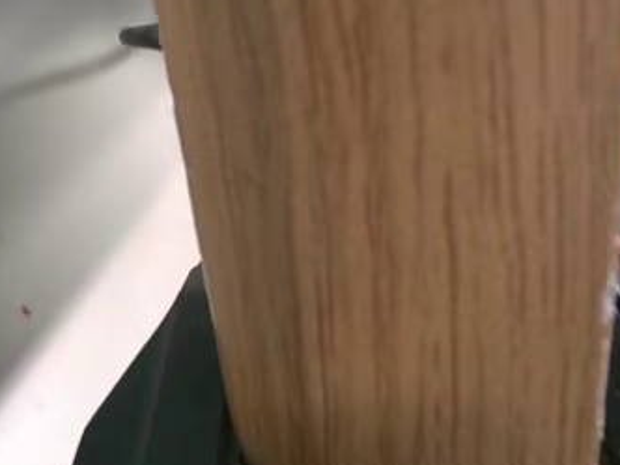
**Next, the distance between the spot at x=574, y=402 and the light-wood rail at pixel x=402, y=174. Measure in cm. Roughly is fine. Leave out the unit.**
2

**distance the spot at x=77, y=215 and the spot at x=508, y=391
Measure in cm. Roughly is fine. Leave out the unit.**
23

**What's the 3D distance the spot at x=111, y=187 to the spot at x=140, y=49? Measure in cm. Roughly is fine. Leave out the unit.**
8

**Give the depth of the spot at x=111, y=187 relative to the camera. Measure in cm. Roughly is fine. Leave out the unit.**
29

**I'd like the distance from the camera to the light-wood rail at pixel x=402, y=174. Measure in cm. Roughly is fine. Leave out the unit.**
5

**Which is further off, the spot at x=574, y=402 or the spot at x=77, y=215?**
spot at x=77, y=215

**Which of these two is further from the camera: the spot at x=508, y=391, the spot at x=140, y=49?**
spot at x=140, y=49

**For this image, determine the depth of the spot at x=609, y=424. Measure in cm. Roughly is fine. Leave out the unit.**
7

